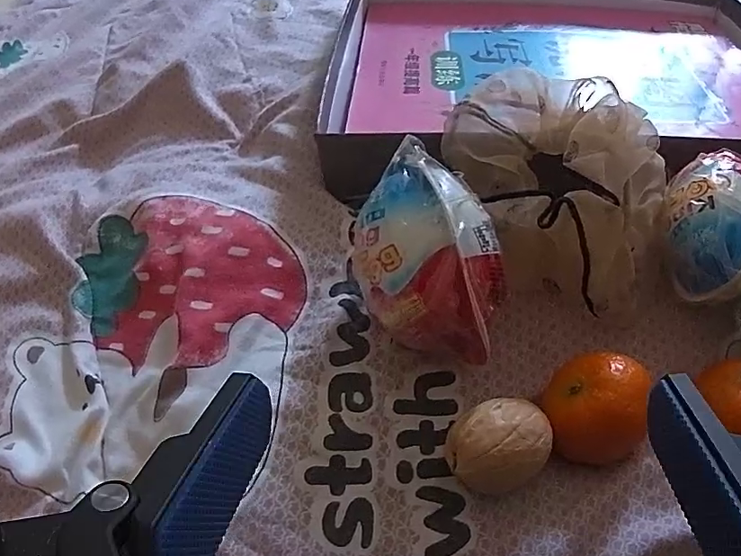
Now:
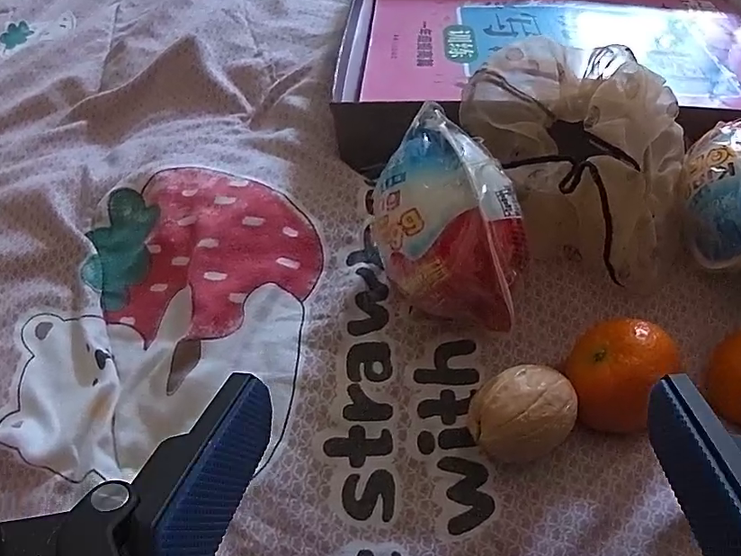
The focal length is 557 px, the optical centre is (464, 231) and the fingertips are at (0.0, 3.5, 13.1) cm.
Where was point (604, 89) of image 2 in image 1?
[585, 122]
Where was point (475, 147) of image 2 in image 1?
[454, 182]
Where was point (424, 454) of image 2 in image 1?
[403, 483]
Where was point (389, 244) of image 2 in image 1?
[369, 278]
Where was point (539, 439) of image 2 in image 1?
[512, 472]
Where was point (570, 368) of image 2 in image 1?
[546, 401]
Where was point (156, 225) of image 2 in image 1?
[145, 253]
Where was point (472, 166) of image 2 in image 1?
[450, 203]
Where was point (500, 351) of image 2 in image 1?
[479, 382]
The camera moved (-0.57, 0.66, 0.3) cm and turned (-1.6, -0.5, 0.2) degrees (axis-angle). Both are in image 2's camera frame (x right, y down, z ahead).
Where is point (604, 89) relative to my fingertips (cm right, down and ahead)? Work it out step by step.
Match in image 1: (585, 122)
Lens distortion: too large to triangulate
Depth by eye ≈ 19.4 cm
Right of the camera ≈ 5.1 cm
Down from the camera ≈ -5.2 cm
Offset = (right, down, depth) - fingertips = (5.1, -5.2, 19.4) - (0.0, 3.5, 13.1) = (5.1, -8.7, 6.3) cm
Would the fingertips close on that exact spot? no
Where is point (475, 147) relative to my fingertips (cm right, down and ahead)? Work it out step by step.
Match in image 1: (454, 182)
Lens distortion: too large to triangulate
Depth by eye ≈ 18.7 cm
Right of the camera = (x - centre x) × depth / focal length = (475 - 464) × 18.7 / 557 = 0.4 cm
Down from the camera = (y - centre y) × depth / focal length = (147 - 231) × 18.7 / 557 = -2.8 cm
Offset = (right, down, depth) - fingertips = (0.4, -2.8, 18.7) - (0.0, 3.5, 13.1) = (0.4, -6.3, 5.6) cm
Would the fingertips close on that exact spot? no
